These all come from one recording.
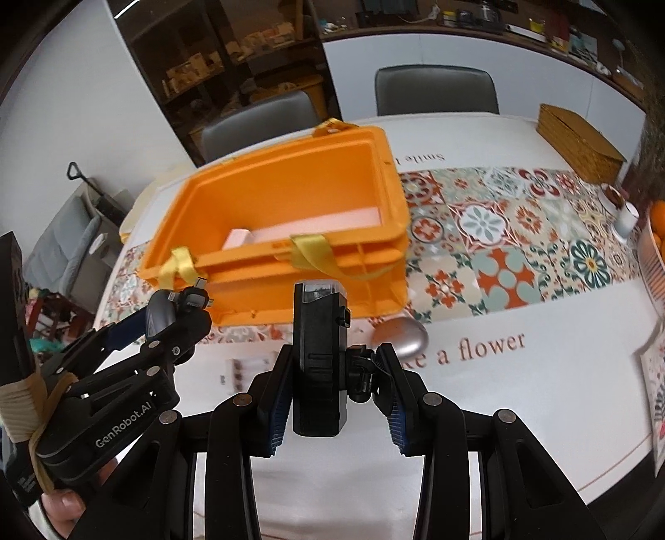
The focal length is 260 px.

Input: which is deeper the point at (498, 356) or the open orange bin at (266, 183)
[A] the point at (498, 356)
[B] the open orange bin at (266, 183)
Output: B
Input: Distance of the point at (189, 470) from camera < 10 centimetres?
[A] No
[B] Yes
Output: B
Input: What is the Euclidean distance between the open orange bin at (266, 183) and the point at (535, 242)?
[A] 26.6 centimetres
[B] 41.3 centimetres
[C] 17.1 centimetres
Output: B
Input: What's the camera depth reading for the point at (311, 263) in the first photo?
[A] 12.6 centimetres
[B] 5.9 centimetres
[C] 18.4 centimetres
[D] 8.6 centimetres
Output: C
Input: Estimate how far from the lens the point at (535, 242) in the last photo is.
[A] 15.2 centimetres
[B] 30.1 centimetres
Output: B
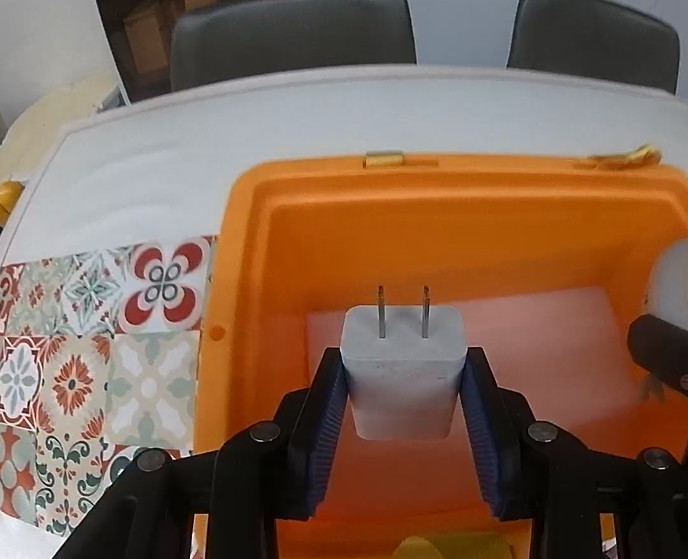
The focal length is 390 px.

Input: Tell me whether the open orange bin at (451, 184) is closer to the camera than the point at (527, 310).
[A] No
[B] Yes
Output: B
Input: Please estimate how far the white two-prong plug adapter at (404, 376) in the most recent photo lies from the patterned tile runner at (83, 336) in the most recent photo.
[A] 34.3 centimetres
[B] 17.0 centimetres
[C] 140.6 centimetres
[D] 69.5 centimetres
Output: A
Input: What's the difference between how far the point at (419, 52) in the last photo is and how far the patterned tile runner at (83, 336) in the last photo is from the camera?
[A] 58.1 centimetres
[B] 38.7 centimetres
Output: A
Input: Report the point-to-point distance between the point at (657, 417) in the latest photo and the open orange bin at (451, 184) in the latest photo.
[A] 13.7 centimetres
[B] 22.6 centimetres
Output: B
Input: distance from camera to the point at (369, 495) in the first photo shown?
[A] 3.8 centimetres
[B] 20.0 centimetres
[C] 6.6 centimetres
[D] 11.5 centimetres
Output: B
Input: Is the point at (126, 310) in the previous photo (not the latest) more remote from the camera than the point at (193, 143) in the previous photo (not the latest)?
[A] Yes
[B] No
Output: B
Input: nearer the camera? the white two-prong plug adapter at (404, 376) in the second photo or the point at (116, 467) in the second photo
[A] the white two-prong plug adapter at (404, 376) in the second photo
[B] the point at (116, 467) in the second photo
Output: A
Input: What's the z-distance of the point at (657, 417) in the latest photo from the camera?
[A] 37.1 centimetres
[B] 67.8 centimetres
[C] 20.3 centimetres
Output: C
